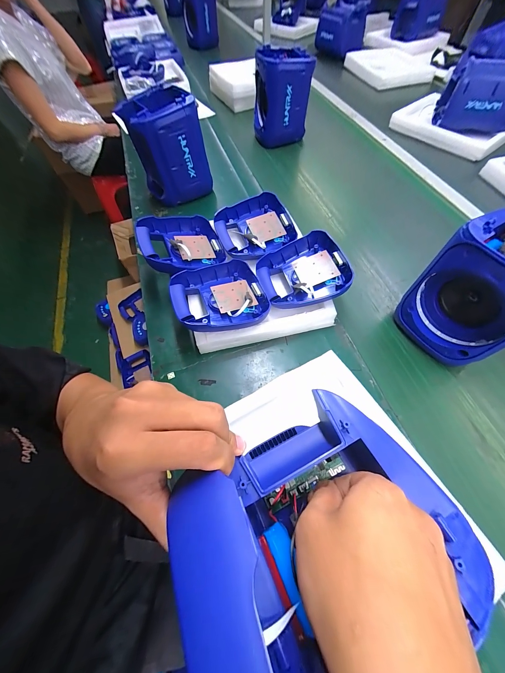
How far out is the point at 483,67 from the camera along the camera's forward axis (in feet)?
2.582

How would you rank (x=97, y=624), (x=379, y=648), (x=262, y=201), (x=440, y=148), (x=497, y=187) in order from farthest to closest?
1. (x=440, y=148)
2. (x=497, y=187)
3. (x=262, y=201)
4. (x=97, y=624)
5. (x=379, y=648)

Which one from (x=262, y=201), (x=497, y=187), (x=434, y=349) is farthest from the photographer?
(x=497, y=187)

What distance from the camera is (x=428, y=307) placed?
463mm

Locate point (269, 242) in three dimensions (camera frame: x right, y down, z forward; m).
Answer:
(0.043, -0.230, 0.597)

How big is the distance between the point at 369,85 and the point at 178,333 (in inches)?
62.15

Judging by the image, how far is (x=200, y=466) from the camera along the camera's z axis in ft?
0.489

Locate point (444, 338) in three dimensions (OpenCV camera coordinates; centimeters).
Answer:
(36.6, 0.4, 46.5)

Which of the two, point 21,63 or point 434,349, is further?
point 21,63

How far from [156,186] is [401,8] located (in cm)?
197.7

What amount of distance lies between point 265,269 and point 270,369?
0.714 feet

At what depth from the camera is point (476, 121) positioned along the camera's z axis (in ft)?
2.816

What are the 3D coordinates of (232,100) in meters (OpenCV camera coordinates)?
(-0.086, -1.002, 1.033)

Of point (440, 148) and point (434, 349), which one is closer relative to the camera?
point (434, 349)

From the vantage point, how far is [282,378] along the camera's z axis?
42.5cm

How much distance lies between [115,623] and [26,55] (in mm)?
1743

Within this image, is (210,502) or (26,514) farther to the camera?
(26,514)

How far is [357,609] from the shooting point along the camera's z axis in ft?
0.343

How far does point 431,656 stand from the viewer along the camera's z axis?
0.092 metres

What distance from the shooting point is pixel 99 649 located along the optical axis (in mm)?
316

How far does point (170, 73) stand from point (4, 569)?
1.765 m

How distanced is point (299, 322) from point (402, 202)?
2.391 ft

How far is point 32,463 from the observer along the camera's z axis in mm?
246
